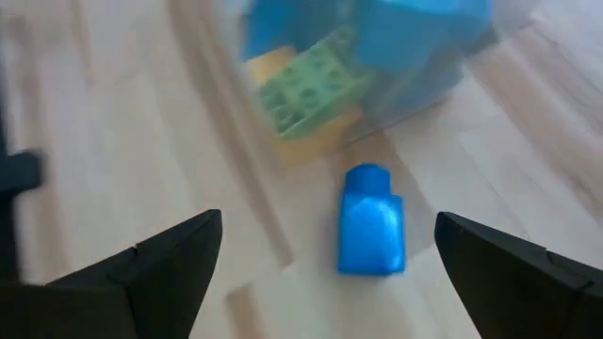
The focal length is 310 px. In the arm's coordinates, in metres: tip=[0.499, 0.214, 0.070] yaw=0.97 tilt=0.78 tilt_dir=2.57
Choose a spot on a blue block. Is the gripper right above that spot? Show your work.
Blue block: at (371, 215)
Spot straight below the gripper: (323, 256)
Gap right in the image ~ 0.024 m
Gap up in the image ~ 0.016 m
Image right, in the arm's axes = (cos(yaw), sin(yaw)) = (cos(0.97), sin(0.97)) = (0.565, 0.825)
Image up, in the arm's axes = (-sin(yaw), cos(yaw)) = (-0.825, 0.565)
Move = gap right * image right + gap up * image up = 0.024 * (0.565, 0.825) + 0.016 * (-0.825, 0.565) = (0.000, 0.029) m
Target = tip + move = (0.499, 0.214) + (0.000, 0.029) = (0.499, 0.243) m
Distance to move = sqrt(0.000**2 + 0.029**2) = 0.029 m
Lined up (within 0.02 m)? 0.029 >= 0.02, so no
